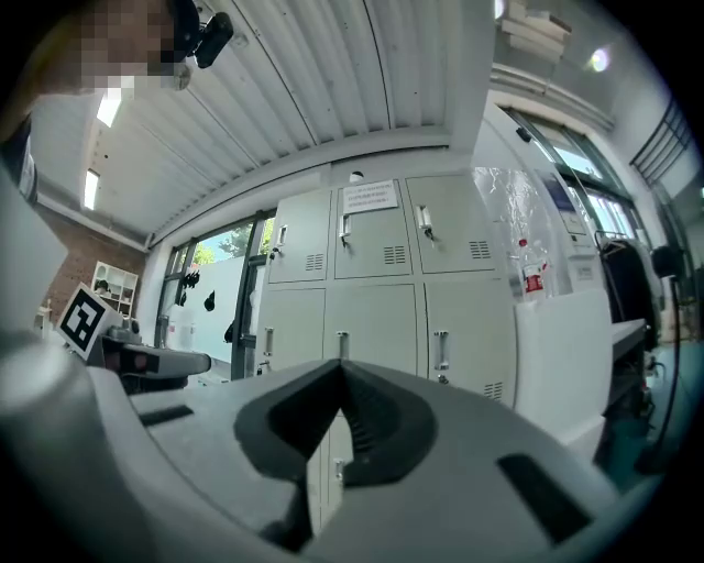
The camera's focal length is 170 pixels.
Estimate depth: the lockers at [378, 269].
537 millimeters

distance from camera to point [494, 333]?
384 millimeters

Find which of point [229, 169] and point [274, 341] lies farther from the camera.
point [229, 169]

